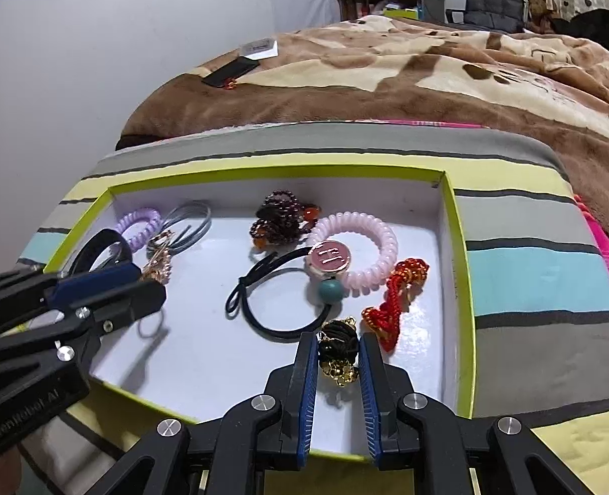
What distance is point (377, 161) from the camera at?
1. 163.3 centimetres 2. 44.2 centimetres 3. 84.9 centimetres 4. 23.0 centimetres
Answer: 4.
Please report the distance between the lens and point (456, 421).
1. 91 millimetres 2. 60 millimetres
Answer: 2.
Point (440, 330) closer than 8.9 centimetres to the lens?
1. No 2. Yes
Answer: 1.
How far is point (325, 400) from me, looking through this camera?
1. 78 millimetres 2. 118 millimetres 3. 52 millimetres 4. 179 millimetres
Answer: 2.
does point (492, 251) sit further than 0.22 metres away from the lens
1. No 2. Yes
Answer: 1.
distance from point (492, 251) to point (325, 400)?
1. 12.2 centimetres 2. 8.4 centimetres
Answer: 1.
